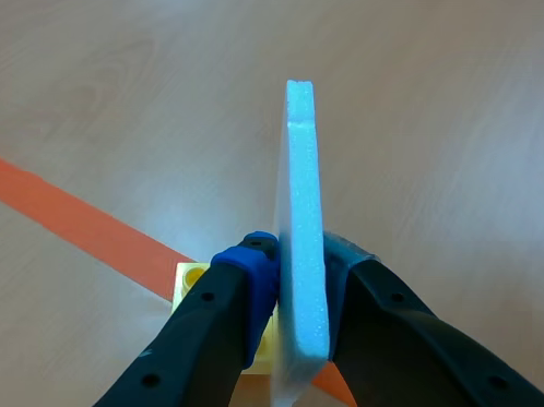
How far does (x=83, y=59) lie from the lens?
25.4 cm

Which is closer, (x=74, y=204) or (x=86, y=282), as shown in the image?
(x=86, y=282)

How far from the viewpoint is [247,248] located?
0.113 meters

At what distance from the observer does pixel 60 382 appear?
0.471 ft

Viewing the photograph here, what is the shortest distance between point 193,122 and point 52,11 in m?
0.152

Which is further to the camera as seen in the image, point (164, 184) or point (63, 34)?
point (63, 34)

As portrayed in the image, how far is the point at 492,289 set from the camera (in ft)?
0.536

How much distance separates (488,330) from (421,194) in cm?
6.3

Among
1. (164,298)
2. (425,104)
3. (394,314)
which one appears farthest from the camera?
(425,104)

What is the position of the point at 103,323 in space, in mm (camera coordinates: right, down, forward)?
(-64, 45, 157)

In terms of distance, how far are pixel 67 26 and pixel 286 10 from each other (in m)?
0.141

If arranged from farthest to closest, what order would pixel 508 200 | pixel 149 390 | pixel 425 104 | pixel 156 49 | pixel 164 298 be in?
pixel 156 49 → pixel 425 104 → pixel 508 200 → pixel 164 298 → pixel 149 390

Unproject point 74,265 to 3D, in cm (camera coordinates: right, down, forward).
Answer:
(-8.1, 2.6, 17.2)

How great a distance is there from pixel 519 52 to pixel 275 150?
155 millimetres

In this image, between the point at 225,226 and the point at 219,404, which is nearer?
the point at 219,404

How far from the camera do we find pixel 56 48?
262 mm

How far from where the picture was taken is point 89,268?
171 millimetres

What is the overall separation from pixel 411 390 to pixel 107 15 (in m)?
0.289

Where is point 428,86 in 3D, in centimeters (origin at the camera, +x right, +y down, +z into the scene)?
(8.3, -6.2, 23.4)

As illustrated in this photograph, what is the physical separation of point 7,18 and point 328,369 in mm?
299

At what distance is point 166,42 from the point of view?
263 mm

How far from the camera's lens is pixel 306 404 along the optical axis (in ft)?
0.457

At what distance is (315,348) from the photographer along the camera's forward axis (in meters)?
0.080
